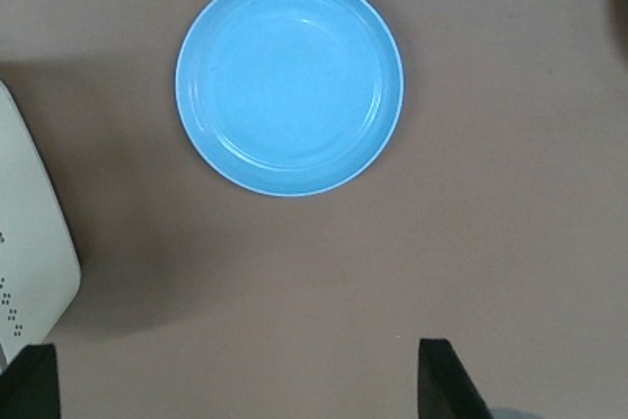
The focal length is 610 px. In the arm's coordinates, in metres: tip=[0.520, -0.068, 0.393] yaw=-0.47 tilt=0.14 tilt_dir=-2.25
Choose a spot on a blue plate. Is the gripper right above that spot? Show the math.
Blue plate: at (288, 74)
Spot straight below the gripper: (282, 95)
Error right in the image ≈ 0.005 m
Error up in the image ≈ 0.019 m
Image right, in the arm's axes = (cos(yaw), sin(yaw)) = (cos(-0.47), sin(-0.47)) = (0.892, -0.453)
Image up, in the arm's axes = (-sin(yaw), cos(yaw)) = (0.453, 0.892)
Move = error right * image right + error up * image up = 0.005 * (0.892, -0.453) + 0.019 * (0.453, 0.892) = (0.013, 0.015) m
Target = tip + move = (0.520, -0.068) + (0.013, 0.015) = (0.533, -0.053) m
Length of the move = sqrt(0.013^2 + 0.015^2) = 0.01985 m
Lined up (within 0.02 m)? 0.01985 < 0.02, so yes
